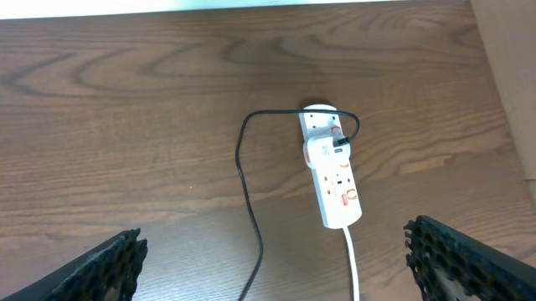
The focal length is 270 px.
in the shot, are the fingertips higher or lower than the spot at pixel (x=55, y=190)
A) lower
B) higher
A) lower
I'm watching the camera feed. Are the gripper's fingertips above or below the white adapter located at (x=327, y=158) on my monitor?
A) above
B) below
B) below
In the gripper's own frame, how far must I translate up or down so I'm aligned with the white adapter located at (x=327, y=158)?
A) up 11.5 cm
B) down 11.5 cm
B) down 11.5 cm
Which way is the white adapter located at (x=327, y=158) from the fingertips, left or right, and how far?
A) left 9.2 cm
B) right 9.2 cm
B) right 9.2 cm
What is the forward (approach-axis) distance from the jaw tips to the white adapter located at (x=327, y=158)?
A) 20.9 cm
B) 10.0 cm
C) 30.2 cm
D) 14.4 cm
C) 30.2 cm
